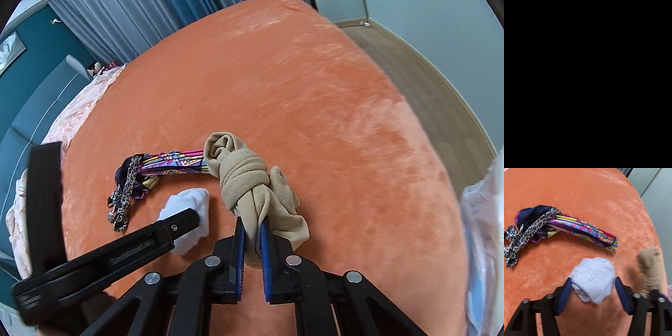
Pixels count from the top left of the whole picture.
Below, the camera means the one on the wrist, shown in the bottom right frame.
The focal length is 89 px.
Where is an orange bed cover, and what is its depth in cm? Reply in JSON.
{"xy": [578, 190], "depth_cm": 22.4}
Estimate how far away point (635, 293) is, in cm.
7.6
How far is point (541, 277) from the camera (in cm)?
11.8
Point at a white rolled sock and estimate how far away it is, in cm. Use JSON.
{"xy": [593, 281], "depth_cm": 10.5}
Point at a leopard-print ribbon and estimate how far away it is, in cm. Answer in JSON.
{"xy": [534, 227], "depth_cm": 10.8}
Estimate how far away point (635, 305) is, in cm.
6.4
